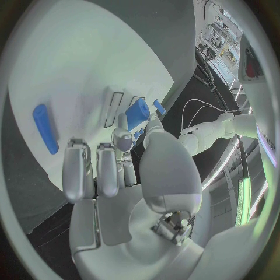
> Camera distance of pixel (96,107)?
around 10.1 centimeters
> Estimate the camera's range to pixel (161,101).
around 31.1 centimeters
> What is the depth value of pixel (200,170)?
around 84.0 centimeters
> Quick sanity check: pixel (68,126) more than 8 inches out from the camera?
no
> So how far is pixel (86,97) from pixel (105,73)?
around 3.2 centimeters
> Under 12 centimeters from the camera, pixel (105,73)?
yes
